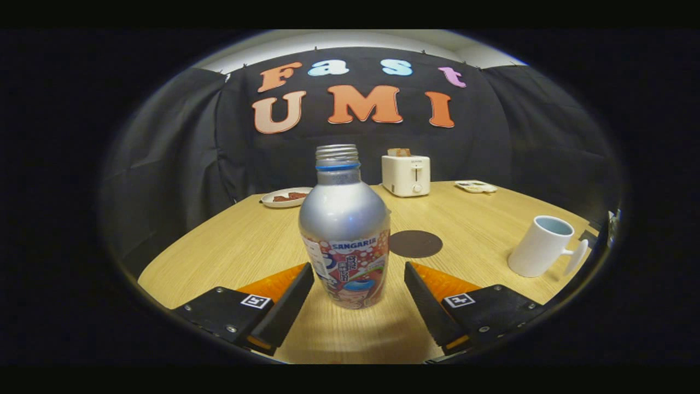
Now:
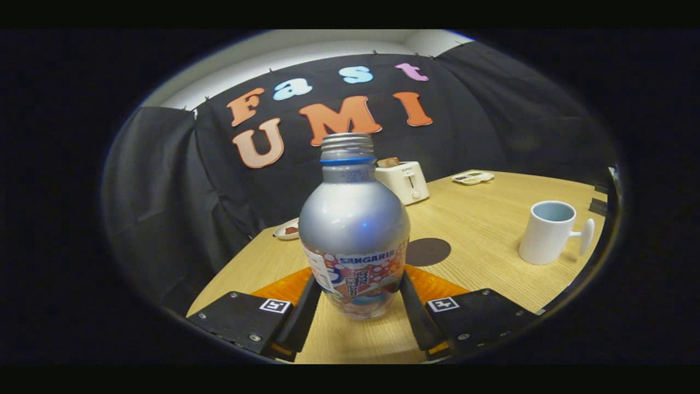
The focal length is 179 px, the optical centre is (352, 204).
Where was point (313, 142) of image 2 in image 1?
[330, 119]
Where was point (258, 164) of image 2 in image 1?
[269, 130]
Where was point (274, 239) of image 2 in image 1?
[259, 206]
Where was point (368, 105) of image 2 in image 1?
[397, 97]
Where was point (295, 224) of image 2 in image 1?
[285, 194]
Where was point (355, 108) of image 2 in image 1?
[383, 96]
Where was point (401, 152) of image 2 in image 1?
[414, 146]
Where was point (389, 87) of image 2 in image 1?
[424, 85]
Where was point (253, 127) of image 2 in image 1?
[277, 96]
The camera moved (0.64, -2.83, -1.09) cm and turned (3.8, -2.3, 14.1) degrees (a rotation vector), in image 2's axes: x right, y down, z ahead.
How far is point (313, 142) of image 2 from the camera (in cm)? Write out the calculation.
Match in image 1: (330, 119)
Lens distortion: too large to triangulate
Depth ≈ 67.7 cm
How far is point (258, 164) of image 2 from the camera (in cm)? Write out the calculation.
Match in image 1: (269, 130)
Lens distortion: too large to triangulate
Depth ≈ 69.8 cm
